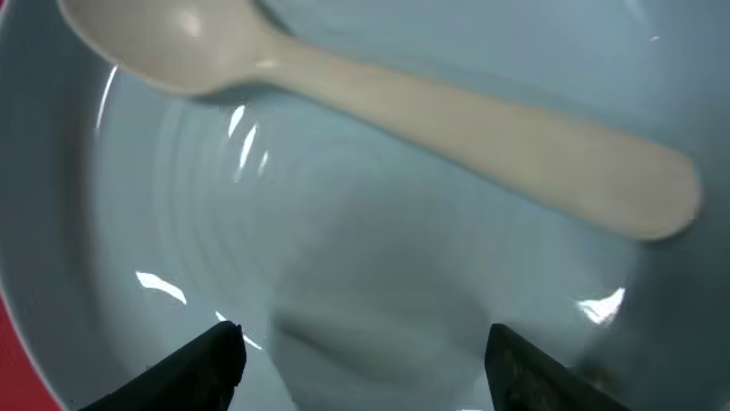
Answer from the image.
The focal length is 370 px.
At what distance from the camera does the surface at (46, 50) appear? That's 98 millimetres.
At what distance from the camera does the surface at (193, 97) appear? That's 105 millimetres.
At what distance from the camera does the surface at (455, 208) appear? That's 99 millimetres.
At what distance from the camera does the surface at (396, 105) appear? That's 99 millimetres.
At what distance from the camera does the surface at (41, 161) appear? That's 107 millimetres.
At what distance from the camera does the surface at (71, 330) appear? That's 115 millimetres.
